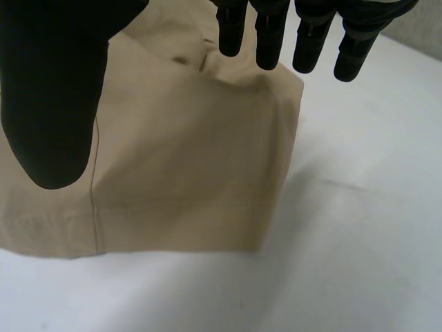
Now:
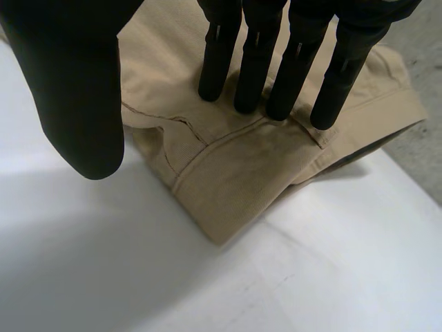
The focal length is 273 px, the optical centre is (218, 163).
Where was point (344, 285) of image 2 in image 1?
[411, 212]
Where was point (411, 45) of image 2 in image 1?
out of view
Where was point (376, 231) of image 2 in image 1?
[436, 155]
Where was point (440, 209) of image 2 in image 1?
out of view
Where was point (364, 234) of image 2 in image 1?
[425, 162]
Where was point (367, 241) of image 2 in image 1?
[429, 168]
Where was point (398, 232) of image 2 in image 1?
out of view
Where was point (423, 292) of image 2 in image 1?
out of view
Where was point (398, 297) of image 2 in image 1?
out of view
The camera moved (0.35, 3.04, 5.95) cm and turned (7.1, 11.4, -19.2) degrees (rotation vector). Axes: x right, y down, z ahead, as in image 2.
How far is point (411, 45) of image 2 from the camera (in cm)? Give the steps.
Same point in image 1: out of view, so can't triangulate
Depth ≈ 53.1 cm
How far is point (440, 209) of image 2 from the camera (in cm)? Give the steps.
Same point in image 1: out of view, so can't triangulate
Depth ≈ 50.6 cm
